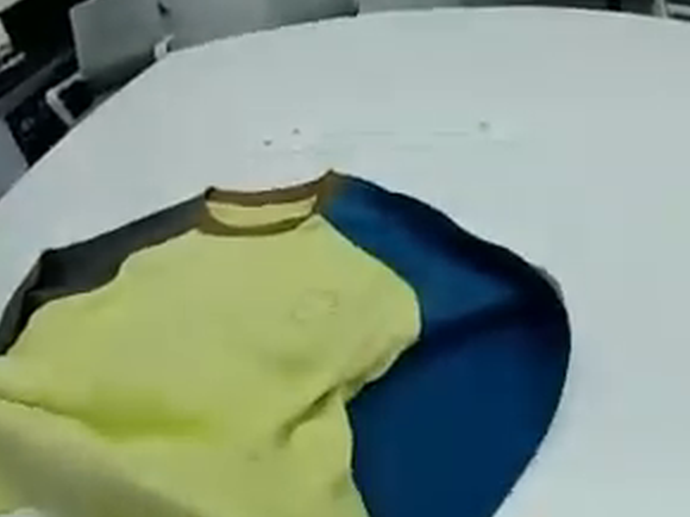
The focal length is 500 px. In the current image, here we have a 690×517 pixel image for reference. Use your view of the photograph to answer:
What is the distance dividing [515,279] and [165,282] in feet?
0.849

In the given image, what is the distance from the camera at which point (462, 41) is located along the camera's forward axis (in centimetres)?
72.8

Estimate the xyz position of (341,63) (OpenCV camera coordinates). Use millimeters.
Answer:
(-6, -300, 727)

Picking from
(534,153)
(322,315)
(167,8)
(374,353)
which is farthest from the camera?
(167,8)

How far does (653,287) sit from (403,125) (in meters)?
0.310

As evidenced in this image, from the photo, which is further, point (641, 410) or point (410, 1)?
point (410, 1)

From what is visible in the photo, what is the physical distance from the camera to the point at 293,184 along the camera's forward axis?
18.14 inches

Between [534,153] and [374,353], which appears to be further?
[534,153]

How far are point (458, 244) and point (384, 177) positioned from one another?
133 millimetres

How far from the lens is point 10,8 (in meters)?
2.691

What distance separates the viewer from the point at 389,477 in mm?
225

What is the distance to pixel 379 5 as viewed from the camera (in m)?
2.408

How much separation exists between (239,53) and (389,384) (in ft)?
2.752

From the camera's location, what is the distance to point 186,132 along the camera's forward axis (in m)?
0.632

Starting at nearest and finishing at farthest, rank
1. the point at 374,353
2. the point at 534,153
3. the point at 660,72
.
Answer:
the point at 374,353
the point at 534,153
the point at 660,72

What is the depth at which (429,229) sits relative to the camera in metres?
0.350

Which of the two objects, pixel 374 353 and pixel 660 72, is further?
pixel 660 72

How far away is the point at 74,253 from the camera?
1.410 feet

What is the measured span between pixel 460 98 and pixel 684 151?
0.836 feet

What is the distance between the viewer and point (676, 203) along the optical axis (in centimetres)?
34.8

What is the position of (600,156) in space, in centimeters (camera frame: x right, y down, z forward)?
(23.4, -10.1, 41.6)

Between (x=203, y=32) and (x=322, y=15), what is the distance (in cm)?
77.0

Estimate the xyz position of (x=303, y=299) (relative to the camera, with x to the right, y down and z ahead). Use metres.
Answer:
(-0.027, 0.027, 0.331)
